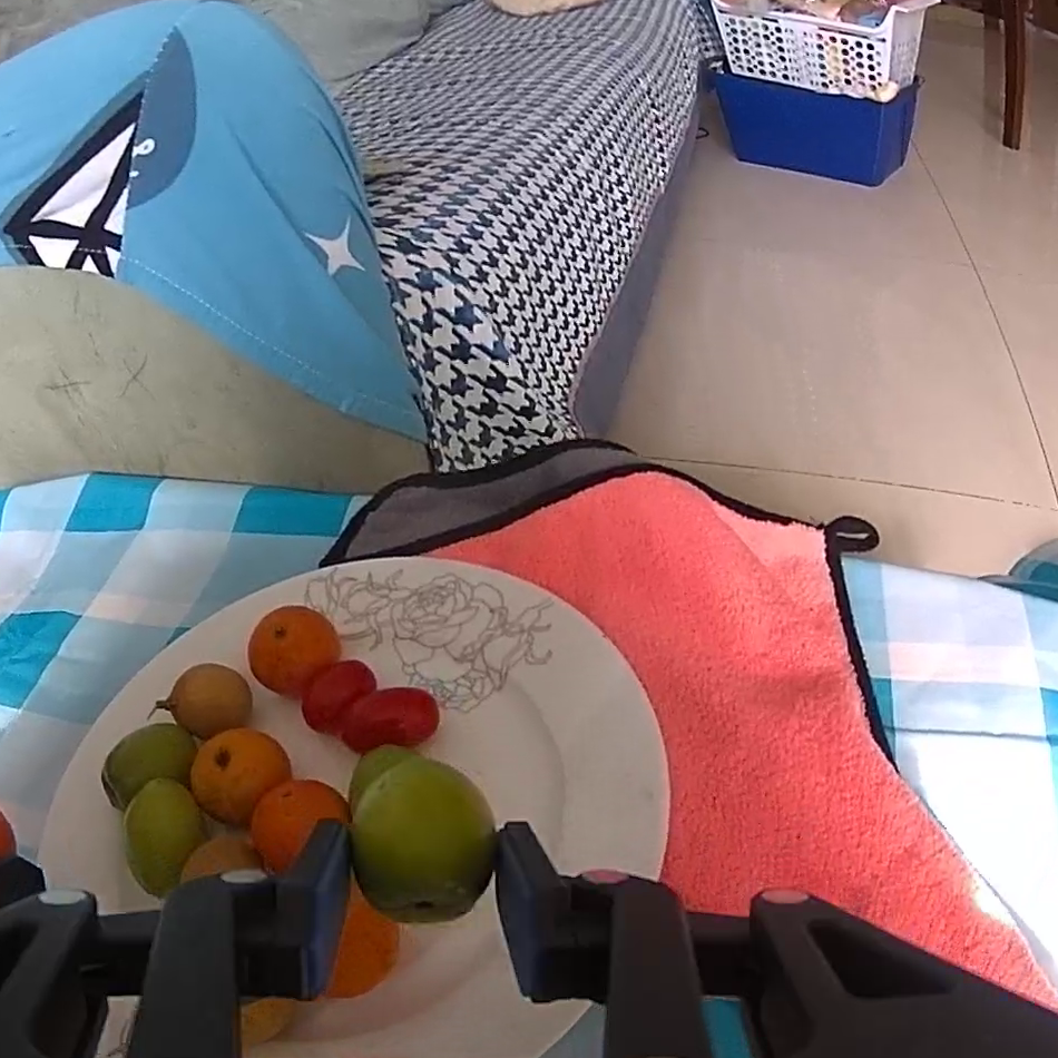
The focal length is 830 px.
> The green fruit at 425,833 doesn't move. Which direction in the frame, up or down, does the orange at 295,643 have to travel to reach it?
down
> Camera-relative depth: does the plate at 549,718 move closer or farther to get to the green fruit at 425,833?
closer
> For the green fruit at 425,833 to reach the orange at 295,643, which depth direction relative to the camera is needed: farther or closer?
farther
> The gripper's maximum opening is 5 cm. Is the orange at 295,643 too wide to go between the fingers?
no
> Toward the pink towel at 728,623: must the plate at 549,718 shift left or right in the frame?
right
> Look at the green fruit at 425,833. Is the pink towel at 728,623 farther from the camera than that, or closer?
farther
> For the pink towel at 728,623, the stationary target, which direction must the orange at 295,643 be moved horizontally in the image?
right
